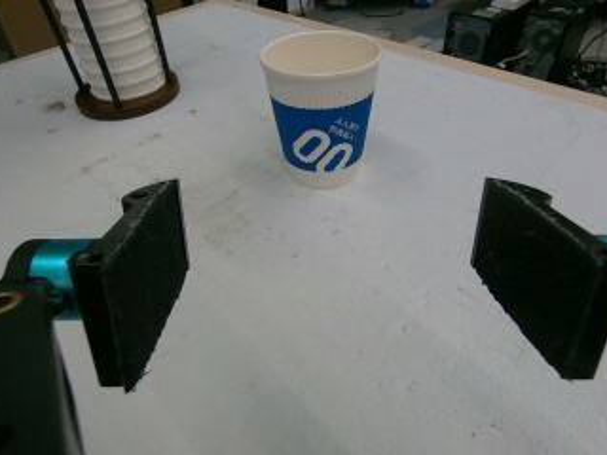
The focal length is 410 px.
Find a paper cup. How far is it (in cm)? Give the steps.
Location: (321, 63)
Edges: (320, 31), (320, 186)
Apparent size = 186 - 31 = 155 px
True size ≈ 11.1 cm
Depth = focal length · true size / apparent size = 410 · 11.1 / 155 = 29.4 cm
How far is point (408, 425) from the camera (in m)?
0.18
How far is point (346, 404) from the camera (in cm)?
19.1
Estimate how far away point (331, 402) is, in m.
0.19
